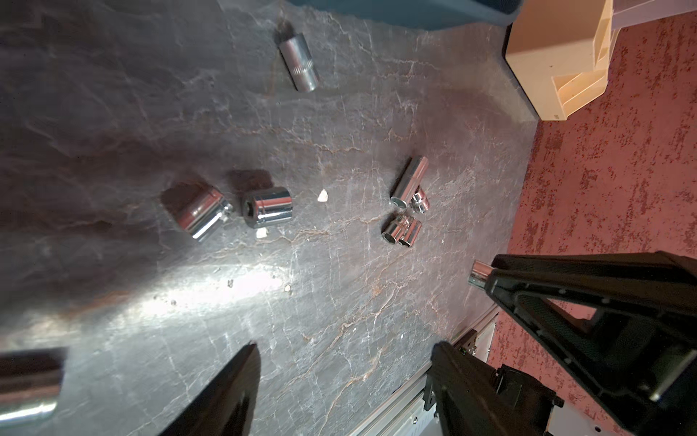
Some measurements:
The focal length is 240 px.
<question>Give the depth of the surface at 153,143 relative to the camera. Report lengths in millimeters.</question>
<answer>Depth: 103 millimeters.</answer>
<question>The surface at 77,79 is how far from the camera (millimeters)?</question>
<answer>Depth: 86 millimeters.</answer>
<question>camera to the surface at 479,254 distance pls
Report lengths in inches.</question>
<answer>Close to 18.0 inches.</answer>
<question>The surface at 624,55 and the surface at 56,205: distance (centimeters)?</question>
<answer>My estimate is 86.3 centimeters.</answer>
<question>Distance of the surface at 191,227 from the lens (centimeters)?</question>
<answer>I'd estimate 10.7 centimeters.</answer>
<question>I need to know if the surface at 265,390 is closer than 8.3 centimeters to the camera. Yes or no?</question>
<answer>no</answer>
